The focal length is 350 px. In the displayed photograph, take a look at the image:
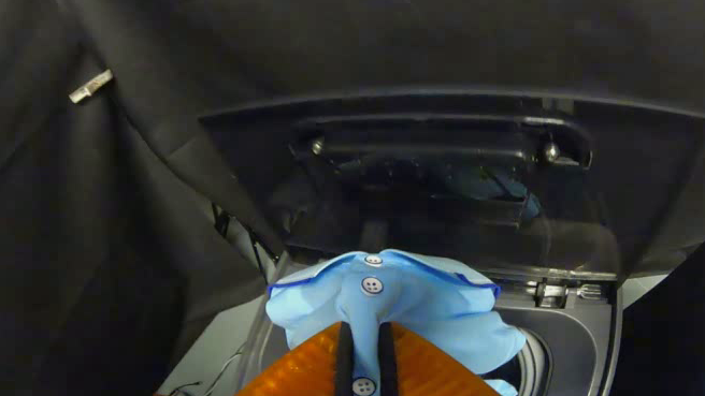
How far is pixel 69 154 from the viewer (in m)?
0.548

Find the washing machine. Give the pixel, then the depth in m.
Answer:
[585, 356], 0.234 m

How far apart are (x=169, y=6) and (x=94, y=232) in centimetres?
55.1

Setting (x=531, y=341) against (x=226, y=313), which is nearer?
(x=531, y=341)

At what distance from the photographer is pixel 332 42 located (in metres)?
0.505

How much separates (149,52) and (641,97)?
0.914m

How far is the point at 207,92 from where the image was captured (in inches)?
25.69

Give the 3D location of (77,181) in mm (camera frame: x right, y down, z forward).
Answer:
(-577, -33, 574)

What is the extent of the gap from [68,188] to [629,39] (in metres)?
1.042

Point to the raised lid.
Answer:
(456, 175)

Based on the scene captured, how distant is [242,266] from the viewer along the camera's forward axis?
3.271 ft

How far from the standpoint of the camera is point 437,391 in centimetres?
8.9

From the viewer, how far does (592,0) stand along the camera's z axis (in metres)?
0.324

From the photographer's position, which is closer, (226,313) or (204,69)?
(204,69)

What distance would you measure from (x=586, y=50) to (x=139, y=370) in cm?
125.5

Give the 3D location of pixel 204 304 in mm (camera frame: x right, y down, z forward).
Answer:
(-464, 383, 991)

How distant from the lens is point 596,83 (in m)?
0.421

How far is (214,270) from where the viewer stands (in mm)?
969

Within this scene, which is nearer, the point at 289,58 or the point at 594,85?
the point at 594,85
